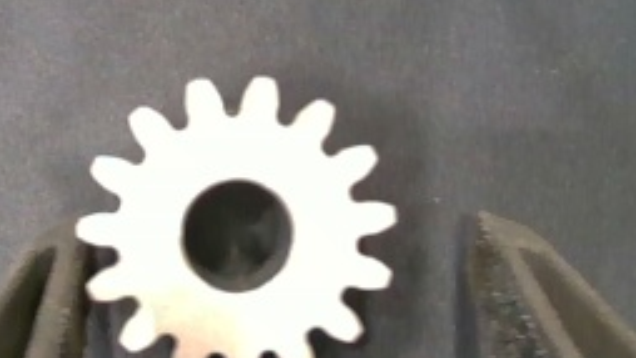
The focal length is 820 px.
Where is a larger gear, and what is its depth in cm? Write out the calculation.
Position in the image: (231, 299)
Opposite edges: (79, 220), (356, 243)
Size in pixels = sqrt((356 - 79)**2 + (243 - 220)**2) = 278 px
Real size ~ 3.7 cm
Depth = focal length * real size / size in pixels = 820 * 3.7 / 278 = 10.9 cm
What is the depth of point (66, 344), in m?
0.097
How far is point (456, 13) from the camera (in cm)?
12.9
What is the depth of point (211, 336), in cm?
10.9
